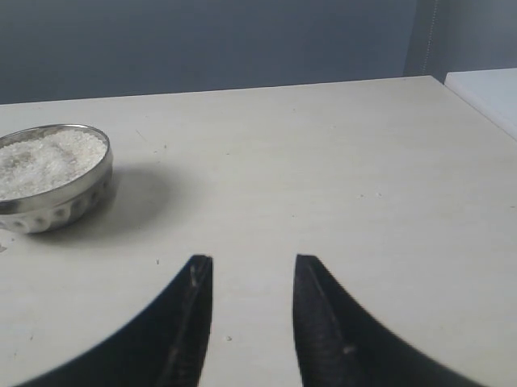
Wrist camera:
Prompt: Left or right: where is the bowl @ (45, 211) relative to the jaws?
Response: left

Prompt: What distance separates the bowl from the camera?
Response: ~35.1cm

